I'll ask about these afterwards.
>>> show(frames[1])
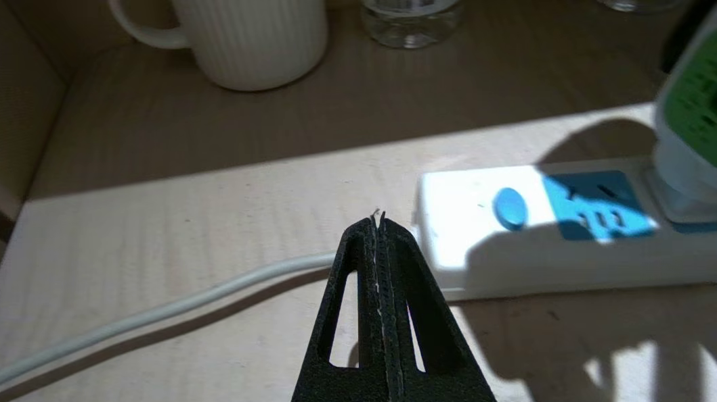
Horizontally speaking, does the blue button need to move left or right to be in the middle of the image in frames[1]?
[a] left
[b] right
a
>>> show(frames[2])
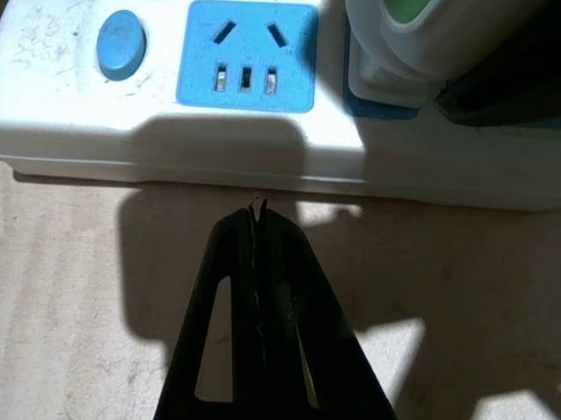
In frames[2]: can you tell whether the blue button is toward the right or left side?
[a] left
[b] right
a
